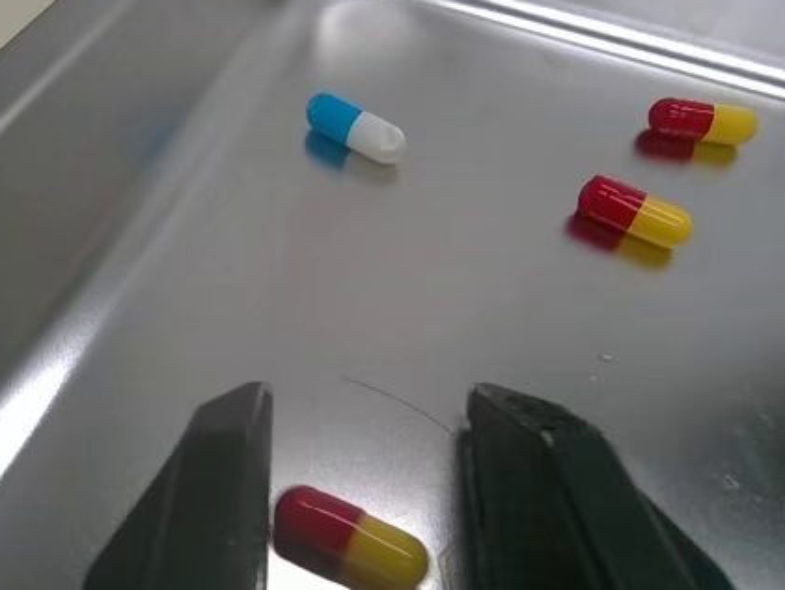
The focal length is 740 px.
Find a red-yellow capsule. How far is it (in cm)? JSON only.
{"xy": [614, 204], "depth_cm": 12.6}
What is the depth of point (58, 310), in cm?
10.7
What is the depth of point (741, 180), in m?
0.142
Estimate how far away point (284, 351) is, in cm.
10.9
